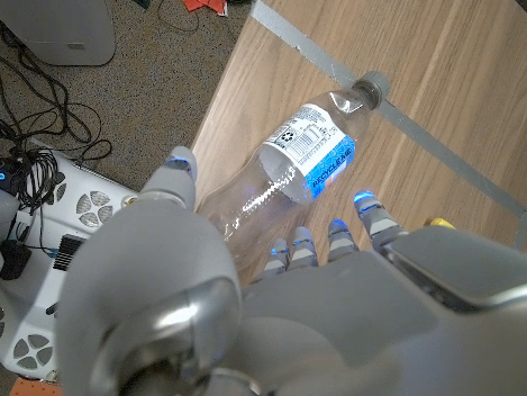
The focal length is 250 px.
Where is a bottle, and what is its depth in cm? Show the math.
Location: (301, 158)
Endpoints: (272, 134), (325, 187)
Apparent size = √((325 − 272)² + (187 − 134)²) = 75 px
Actual size ≈ 6.1 cm
Distance from the camera = focal length × actual size / apparent size = 250 × 6.1 / 75 = 20.3 cm
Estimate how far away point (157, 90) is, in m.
1.039
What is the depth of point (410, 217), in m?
0.308
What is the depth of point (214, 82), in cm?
109.1
